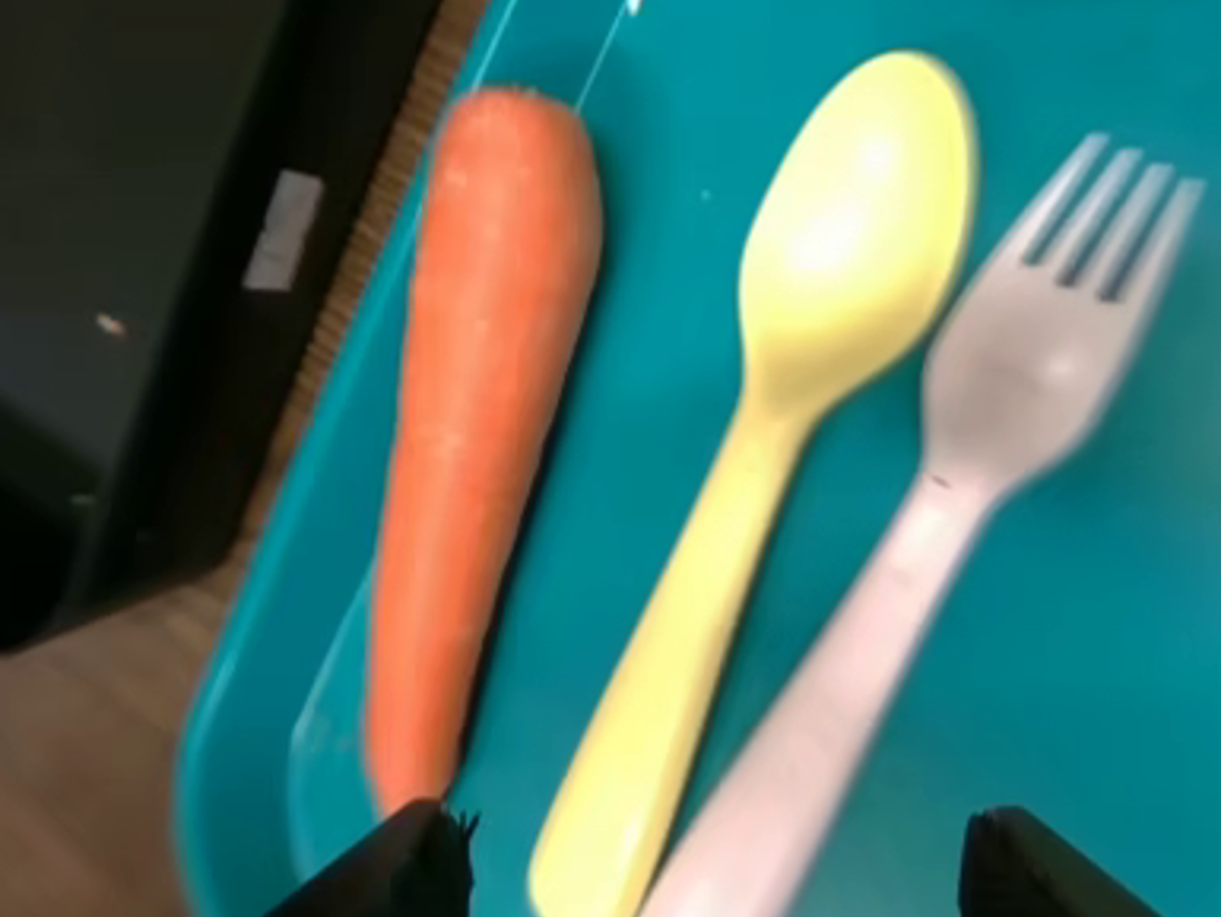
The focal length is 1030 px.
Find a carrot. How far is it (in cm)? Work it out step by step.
Position in the image: (505, 274)
Endpoints: (393, 441), (534, 467)
Span in pixels = sqrt((534 - 393)**2 + (467 - 441)**2) = 143 px
True span ~ 2.4 cm
Depth = focal length * true span / span in pixels = 1030 * 2.4 / 143 = 17.3 cm
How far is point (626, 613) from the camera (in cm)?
18.6
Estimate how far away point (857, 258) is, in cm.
16.2
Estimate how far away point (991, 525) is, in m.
0.17
